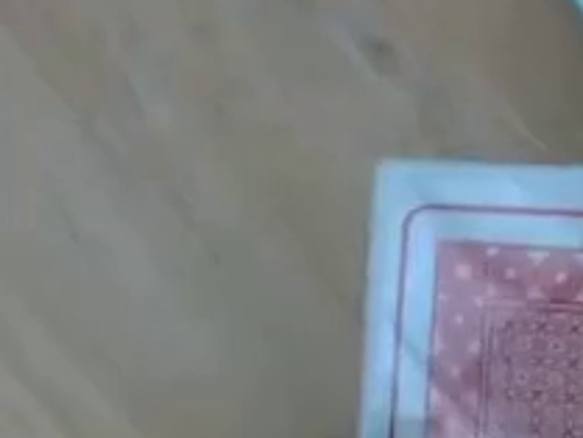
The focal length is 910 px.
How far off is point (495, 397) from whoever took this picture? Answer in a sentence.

I'd say 91 millimetres.

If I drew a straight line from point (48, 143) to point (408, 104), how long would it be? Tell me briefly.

Approximately 51 millimetres.

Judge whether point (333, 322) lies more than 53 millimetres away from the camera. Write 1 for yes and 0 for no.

1

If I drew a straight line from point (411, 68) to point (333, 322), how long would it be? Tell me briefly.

About 34 millimetres apart.

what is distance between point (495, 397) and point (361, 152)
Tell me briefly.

Roughly 41 millimetres.

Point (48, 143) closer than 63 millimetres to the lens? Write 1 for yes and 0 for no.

0

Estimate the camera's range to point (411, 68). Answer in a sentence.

The camera is 119 millimetres from point (411, 68).

